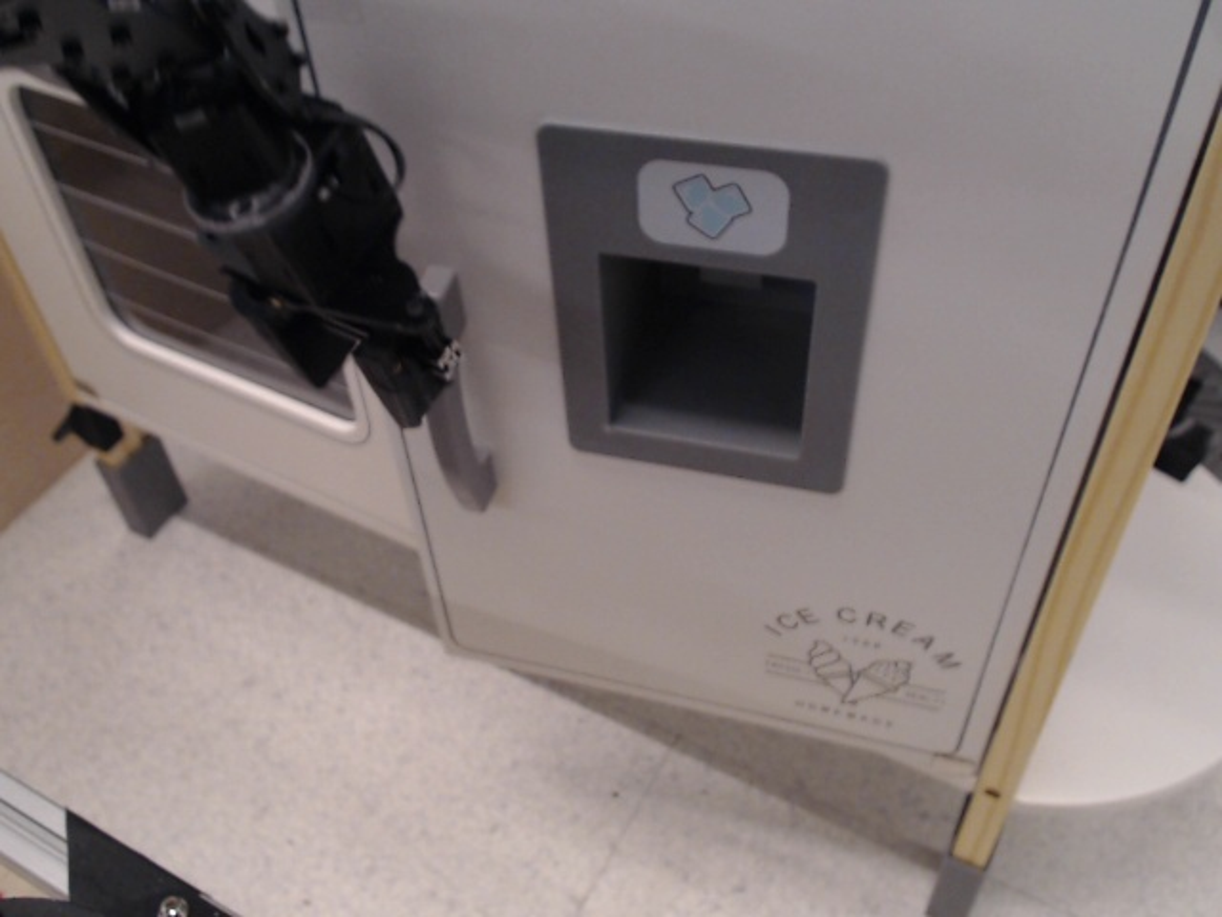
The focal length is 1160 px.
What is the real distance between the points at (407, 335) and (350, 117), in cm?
7.0
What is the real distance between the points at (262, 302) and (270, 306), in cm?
0.3
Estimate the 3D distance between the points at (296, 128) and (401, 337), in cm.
7.4
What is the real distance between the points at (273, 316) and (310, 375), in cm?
3.6
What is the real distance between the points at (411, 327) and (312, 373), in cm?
9.0
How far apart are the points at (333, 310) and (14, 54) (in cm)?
12.8
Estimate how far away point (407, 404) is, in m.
0.402
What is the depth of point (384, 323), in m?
0.367
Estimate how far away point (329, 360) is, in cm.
44.2
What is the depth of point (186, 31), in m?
0.274
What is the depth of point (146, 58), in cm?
28.4
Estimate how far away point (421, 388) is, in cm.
41.6
